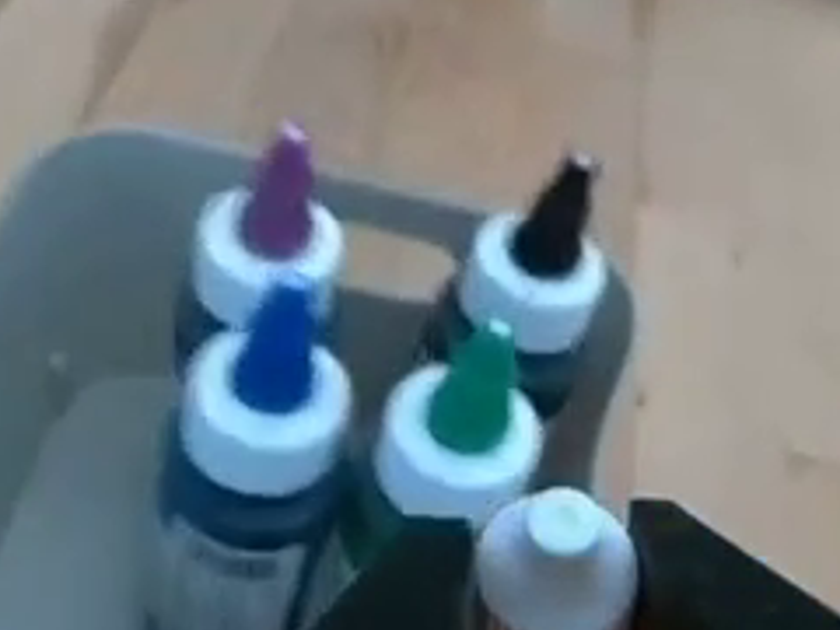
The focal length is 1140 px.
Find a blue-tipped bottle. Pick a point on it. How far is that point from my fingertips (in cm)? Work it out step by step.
Where the fingertips would meet: pixel (547, 545), depth: about 10.9 cm
Blue-tipped bottle: pixel (257, 446), depth: about 19.7 cm
Ahead = object depth - fingertip depth = 19.7 - 10.9 = 8.8 cm
Right of the fingertips: about -4.2 cm
Down from the fingertips: about -0.2 cm
Total distance = sqrt(ahead^2 + right^2 + down^2) = sqrt(8.8^2 + (-4.2)^2 + (-0.2)^2) = 9.8 cm
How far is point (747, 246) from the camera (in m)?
0.406
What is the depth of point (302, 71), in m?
0.414
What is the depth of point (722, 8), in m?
0.511
